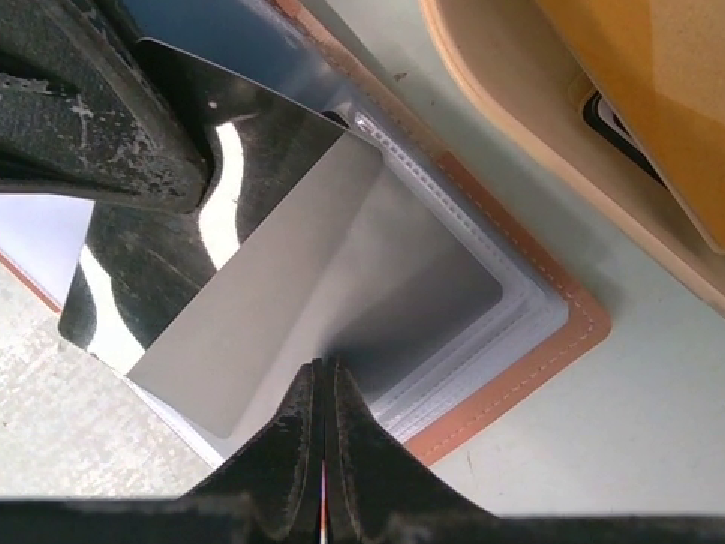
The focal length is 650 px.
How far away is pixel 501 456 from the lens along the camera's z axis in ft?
0.575

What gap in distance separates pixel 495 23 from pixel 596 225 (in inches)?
2.23

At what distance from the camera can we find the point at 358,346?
0.147m

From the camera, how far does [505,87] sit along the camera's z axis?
106 mm

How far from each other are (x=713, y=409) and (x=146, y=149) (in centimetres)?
14.5

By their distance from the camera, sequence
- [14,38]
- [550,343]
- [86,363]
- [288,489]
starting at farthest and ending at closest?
[86,363] > [550,343] > [14,38] > [288,489]

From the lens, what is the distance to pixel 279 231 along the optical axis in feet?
0.464

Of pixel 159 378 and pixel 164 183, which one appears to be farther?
pixel 159 378

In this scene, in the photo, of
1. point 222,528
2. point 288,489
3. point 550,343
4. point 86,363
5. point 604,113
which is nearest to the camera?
point 222,528

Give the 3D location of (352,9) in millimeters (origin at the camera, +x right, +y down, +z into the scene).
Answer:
(-2, -55, 139)

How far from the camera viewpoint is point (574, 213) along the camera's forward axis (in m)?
0.148

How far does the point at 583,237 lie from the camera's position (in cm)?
15.0

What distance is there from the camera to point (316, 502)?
0.075 m

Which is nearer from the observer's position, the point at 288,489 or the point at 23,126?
the point at 288,489

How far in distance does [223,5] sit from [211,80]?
18mm

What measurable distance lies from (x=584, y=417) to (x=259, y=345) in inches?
3.35

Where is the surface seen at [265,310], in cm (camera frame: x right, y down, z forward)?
(-2.2, 0.9, 14.8)

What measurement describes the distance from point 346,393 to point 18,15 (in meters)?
0.084

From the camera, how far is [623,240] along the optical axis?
148mm

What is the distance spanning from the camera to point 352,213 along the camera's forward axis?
137 mm

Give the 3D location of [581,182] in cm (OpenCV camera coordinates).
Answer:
(3.4, -1.4, 10.2)

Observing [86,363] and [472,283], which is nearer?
[472,283]
